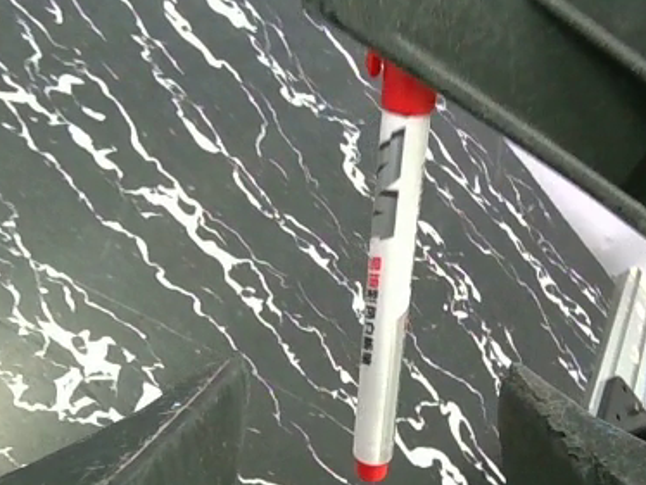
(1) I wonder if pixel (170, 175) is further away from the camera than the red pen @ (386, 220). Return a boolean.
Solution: True
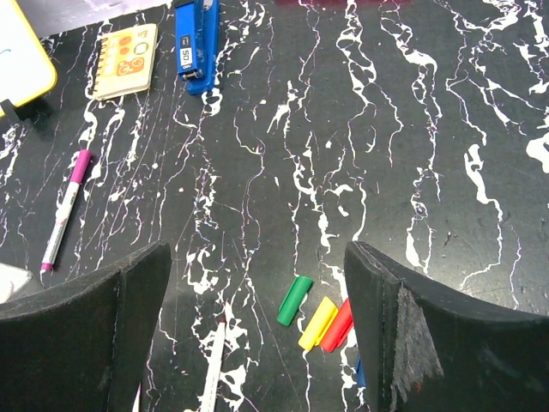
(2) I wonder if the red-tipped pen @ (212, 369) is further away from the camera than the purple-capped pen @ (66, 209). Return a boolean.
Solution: False
